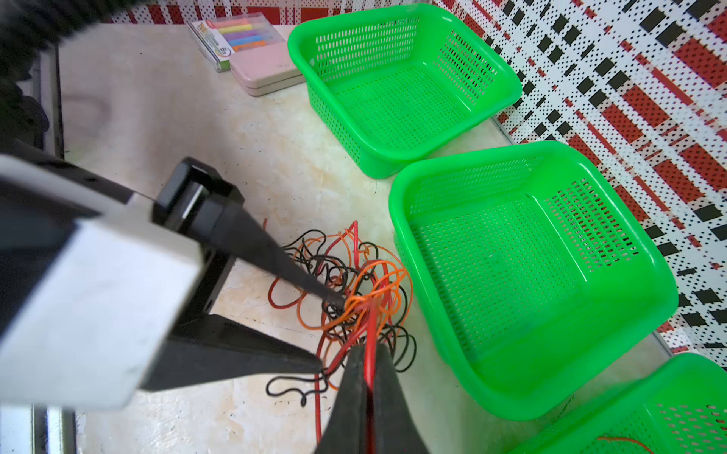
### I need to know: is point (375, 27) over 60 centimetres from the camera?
no

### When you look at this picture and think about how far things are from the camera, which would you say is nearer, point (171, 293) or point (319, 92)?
point (171, 293)

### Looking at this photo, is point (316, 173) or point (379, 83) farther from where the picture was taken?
point (379, 83)

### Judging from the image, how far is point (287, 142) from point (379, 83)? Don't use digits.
twenty-four centimetres

